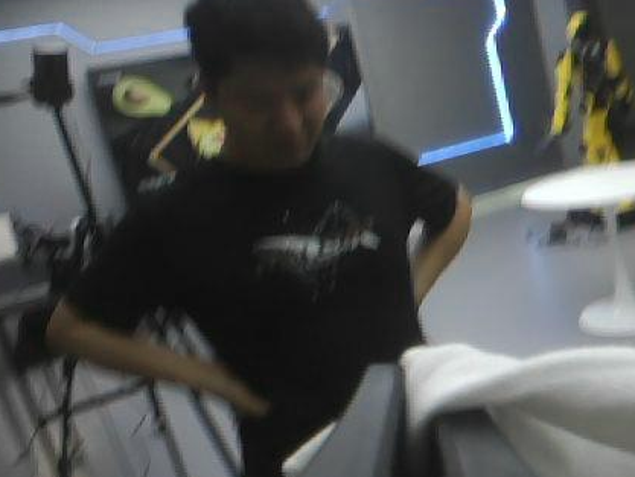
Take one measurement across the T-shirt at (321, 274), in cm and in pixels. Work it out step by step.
Real span ≈ 44.5 cm
Edge pixels: (160, 192), (419, 324)
Span in the image = √((419 - 160)² + (324 - 192)²) = 291 px
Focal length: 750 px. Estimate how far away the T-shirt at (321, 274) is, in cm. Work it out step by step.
Distance = focal length × real span / span in the image = 750 × 44.5 / 291 = 114.7 cm
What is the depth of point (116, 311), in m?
1.09
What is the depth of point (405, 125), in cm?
477.1
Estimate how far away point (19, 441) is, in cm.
280.7
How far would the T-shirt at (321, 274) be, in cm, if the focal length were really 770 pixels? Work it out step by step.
Distance = focal length × real span / span in the image = 770 × 44.5 / 291 = 117.7 cm
